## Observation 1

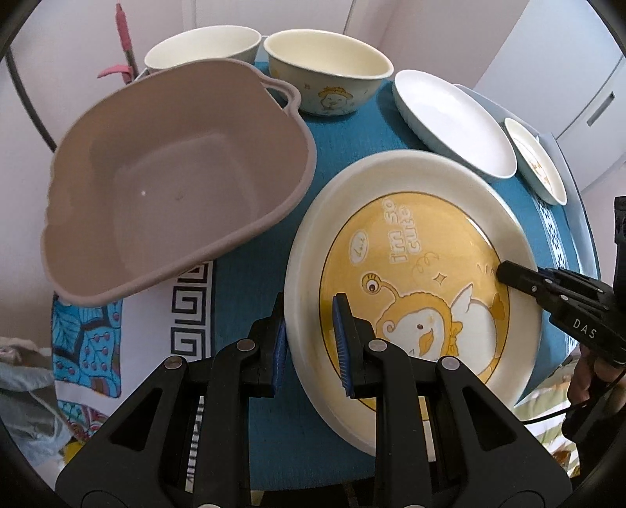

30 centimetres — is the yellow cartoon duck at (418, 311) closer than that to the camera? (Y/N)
Y

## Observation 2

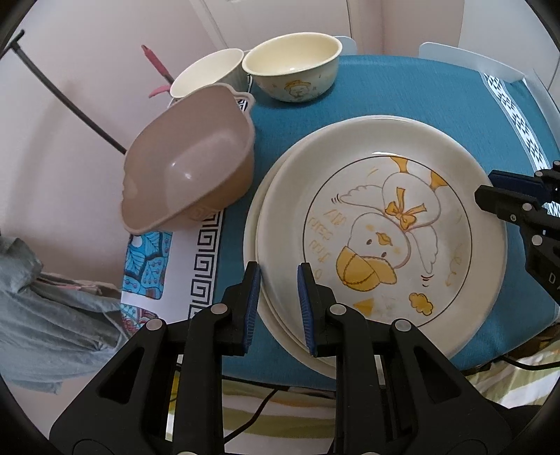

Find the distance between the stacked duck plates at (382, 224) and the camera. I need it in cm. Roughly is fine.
about 14 centimetres

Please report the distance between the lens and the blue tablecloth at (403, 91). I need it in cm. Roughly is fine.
about 18 centimetres

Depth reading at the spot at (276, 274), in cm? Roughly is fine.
about 13 centimetres

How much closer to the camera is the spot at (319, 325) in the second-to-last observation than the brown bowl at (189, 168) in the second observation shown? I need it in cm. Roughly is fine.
10 centimetres

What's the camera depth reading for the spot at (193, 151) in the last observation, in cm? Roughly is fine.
about 23 centimetres

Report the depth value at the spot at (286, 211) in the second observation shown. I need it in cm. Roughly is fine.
about 15 centimetres

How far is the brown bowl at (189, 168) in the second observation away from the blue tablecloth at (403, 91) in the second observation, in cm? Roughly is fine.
about 26 centimetres

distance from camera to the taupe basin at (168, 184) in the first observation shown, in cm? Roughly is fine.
about 15 centimetres

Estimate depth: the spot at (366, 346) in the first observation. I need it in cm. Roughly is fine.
about 8 centimetres

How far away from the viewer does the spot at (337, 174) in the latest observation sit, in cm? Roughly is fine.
about 16 centimetres

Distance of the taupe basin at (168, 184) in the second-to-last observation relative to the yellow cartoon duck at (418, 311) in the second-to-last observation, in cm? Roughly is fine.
about 20 centimetres

